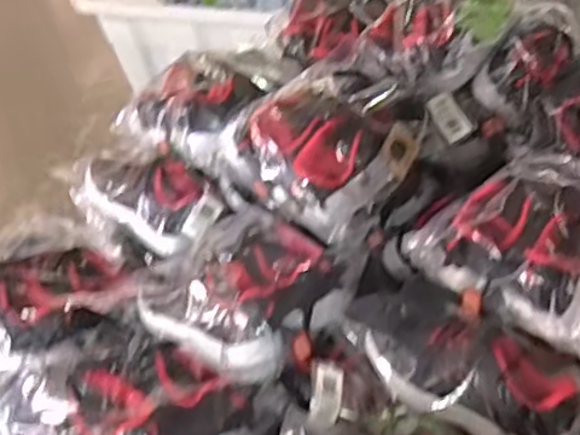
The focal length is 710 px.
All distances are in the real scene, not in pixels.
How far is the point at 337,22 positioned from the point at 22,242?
0.459 m

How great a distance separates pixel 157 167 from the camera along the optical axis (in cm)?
81.3

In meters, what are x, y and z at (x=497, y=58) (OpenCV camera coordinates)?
(0.230, -0.176, 0.776)

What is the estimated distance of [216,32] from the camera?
1663 mm

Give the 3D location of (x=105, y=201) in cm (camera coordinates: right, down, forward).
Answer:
(-21.5, -1.9, 84.2)

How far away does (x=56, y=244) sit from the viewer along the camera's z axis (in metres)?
0.823

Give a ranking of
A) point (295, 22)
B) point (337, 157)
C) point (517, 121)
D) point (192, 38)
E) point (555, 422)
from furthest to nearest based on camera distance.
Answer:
point (192, 38) > point (295, 22) > point (517, 121) > point (337, 157) > point (555, 422)

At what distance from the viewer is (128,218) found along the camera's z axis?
2.677ft

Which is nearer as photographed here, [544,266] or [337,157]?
[544,266]

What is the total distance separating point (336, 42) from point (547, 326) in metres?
0.450

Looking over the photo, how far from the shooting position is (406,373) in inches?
23.71

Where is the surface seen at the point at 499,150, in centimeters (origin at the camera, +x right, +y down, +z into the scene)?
(23.5, -7.5, 78.5)

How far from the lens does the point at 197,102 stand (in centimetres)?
78.1

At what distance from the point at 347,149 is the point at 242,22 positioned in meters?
1.050

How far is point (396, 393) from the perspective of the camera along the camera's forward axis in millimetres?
598

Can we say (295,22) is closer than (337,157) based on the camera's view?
No

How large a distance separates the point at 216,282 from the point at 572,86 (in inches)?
17.45

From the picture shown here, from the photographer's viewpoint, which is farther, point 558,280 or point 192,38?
point 192,38

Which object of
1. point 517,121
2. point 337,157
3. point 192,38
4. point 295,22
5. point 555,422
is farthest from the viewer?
point 192,38

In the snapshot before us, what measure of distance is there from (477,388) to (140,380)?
28.8cm

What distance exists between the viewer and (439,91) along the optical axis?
749mm

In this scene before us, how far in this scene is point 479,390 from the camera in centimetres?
56.9

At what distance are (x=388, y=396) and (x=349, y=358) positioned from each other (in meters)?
0.048
